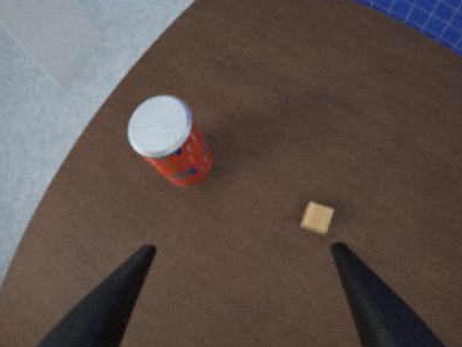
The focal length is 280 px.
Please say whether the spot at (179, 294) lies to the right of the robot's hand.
no
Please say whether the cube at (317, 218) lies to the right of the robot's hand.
yes
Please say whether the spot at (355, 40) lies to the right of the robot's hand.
yes
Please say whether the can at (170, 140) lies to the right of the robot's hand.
no
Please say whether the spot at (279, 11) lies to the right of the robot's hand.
yes
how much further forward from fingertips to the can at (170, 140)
12 cm along the approach axis.
